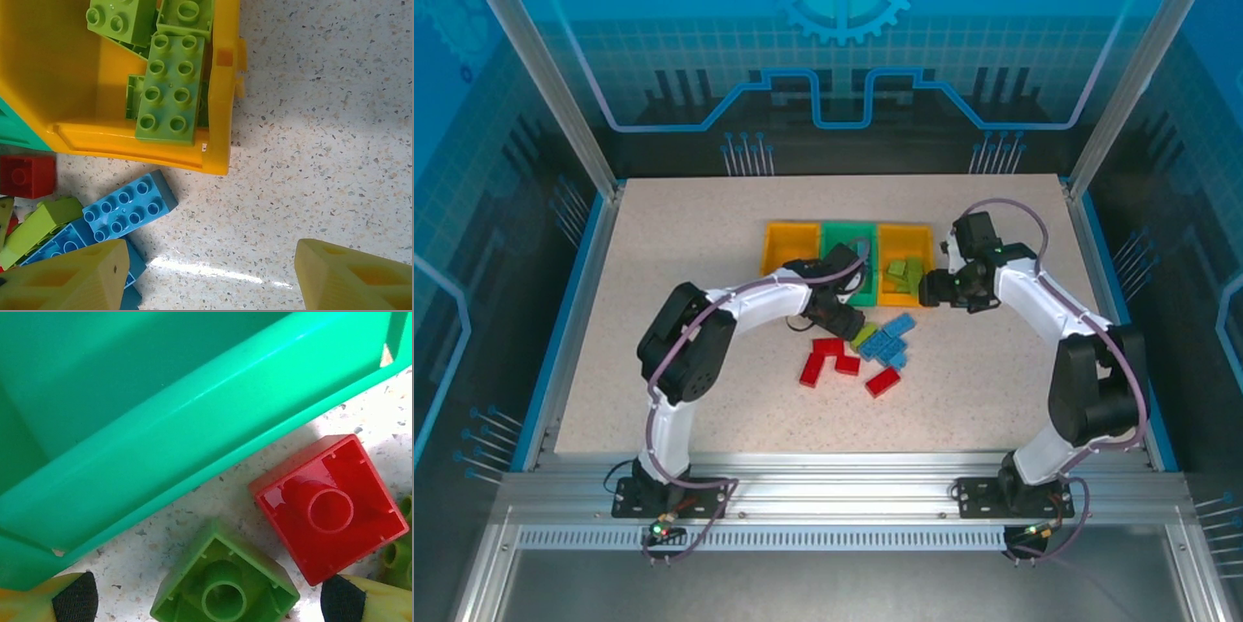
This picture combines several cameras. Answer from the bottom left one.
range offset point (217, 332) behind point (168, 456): 37 millimetres
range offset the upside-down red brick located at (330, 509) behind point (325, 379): 26 millimetres
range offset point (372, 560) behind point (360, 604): 36 millimetres
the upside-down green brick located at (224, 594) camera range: 99 millimetres
